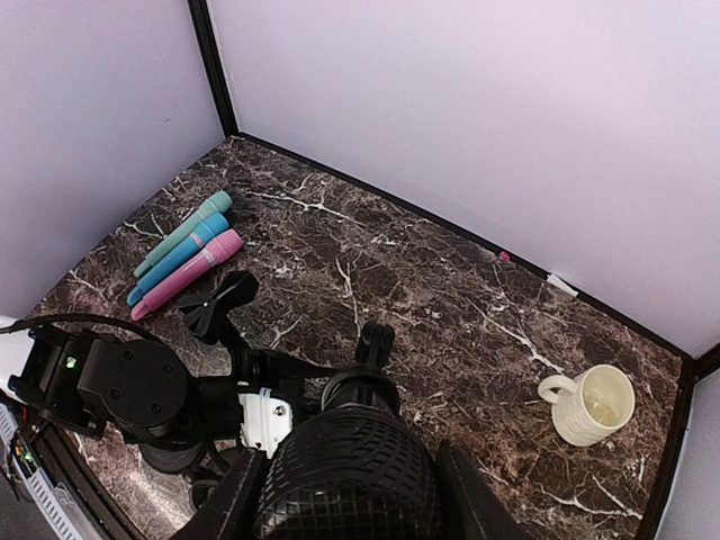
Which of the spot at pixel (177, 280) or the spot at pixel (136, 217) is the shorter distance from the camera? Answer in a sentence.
The spot at pixel (177, 280) and the spot at pixel (136, 217) differ in depth, and the closer of them is the spot at pixel (177, 280).

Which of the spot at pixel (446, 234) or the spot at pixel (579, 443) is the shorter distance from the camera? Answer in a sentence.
The spot at pixel (446, 234) and the spot at pixel (579, 443) differ in depth, and the closer of them is the spot at pixel (579, 443).

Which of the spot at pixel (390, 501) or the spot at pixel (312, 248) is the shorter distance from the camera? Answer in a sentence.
The spot at pixel (390, 501) and the spot at pixel (312, 248) differ in depth, and the closer of them is the spot at pixel (390, 501).

